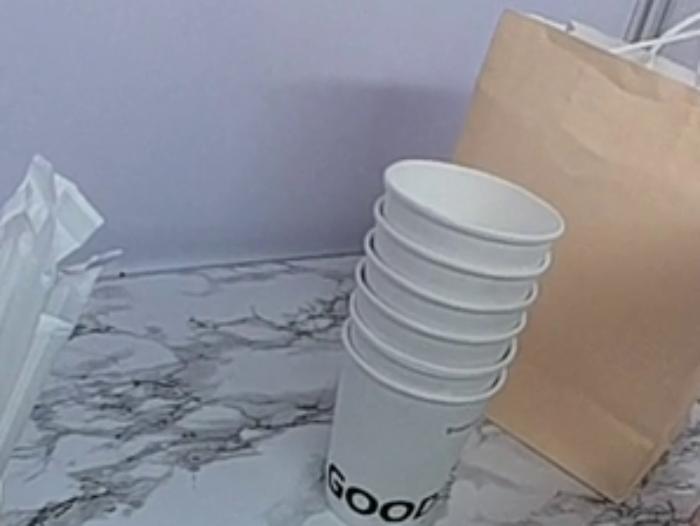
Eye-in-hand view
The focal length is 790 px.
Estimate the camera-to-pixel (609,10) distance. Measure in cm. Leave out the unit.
81
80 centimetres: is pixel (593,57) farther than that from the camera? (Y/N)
N
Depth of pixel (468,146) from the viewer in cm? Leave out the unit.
52
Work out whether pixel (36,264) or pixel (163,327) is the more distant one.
pixel (163,327)
